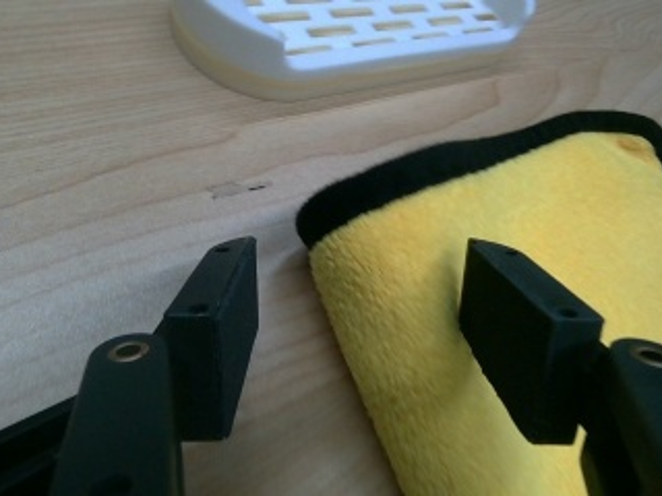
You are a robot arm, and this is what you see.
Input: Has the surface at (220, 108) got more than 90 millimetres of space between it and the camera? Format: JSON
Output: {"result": true}
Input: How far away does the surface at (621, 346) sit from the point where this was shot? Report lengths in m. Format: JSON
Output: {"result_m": 0.067}
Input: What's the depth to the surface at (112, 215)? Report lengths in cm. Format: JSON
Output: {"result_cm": 11.6}
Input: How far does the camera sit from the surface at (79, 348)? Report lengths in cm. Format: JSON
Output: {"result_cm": 9.8}
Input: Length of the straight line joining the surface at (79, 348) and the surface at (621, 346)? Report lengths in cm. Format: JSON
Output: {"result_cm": 10.5}
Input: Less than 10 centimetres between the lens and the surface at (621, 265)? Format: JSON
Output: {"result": false}
